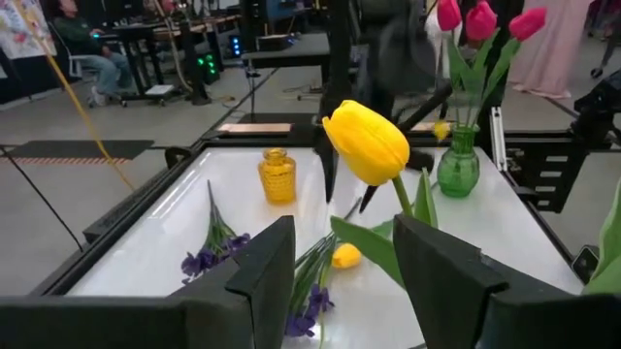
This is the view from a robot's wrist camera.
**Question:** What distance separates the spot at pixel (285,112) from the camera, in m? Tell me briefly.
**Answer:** 3.68 m from the camera.

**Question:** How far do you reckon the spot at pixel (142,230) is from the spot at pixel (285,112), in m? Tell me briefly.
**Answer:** roughly 3.21 m

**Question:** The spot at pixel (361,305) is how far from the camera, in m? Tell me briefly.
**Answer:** It's 0.41 m away.

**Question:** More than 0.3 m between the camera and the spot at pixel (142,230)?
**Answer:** yes

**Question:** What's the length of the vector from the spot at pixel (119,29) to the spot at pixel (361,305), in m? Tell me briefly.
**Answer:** approx 4.88 m

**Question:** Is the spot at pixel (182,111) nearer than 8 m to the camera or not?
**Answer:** yes

